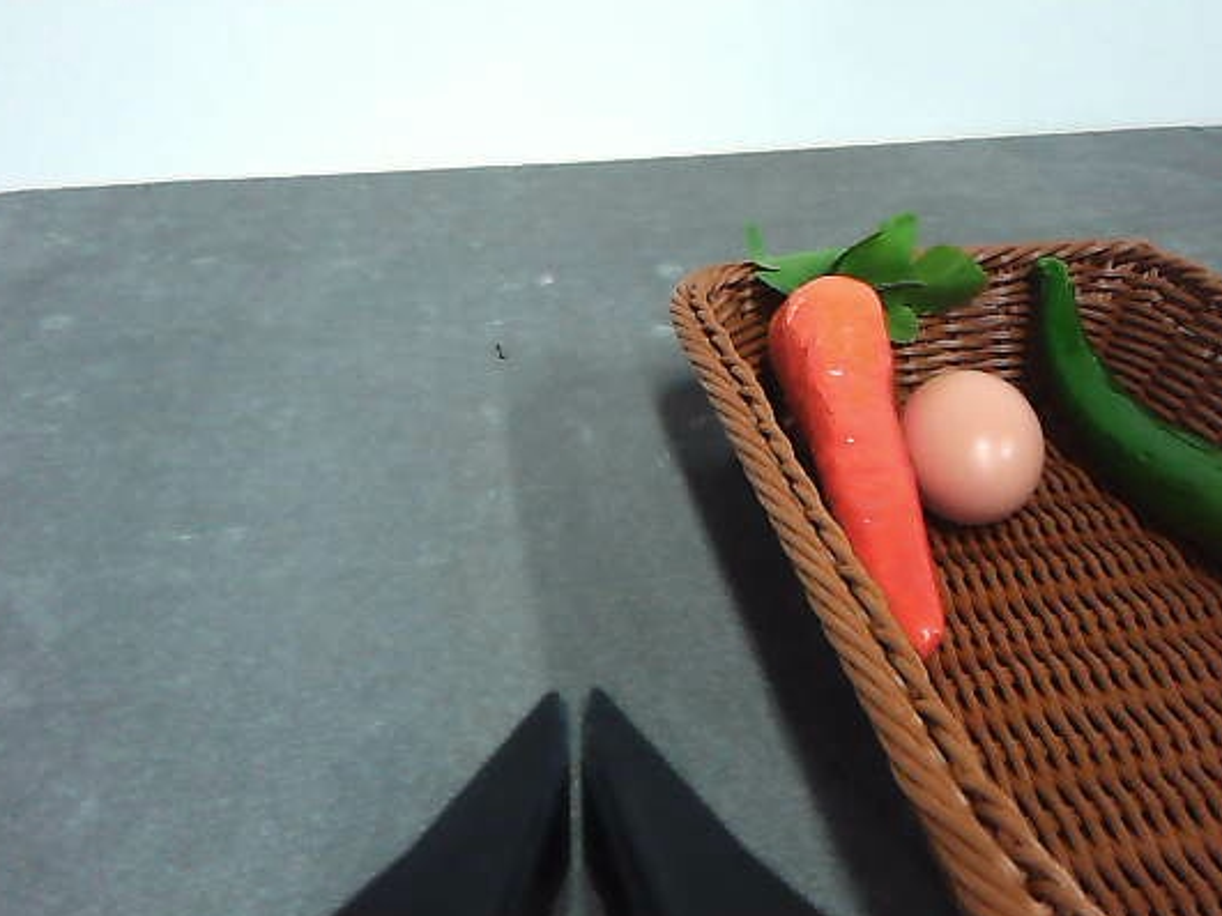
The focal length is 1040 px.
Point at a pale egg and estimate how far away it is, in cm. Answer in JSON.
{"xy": [972, 447], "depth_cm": 31.7}
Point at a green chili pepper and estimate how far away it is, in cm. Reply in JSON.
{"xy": [1172, 468], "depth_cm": 32.0}
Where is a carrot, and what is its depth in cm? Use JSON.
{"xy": [859, 433], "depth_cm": 31.8}
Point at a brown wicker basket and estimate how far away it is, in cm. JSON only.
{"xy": [1112, 700], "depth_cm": 27.3}
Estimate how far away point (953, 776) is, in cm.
18.9
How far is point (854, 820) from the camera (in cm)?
25.8
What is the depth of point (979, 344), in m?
0.404
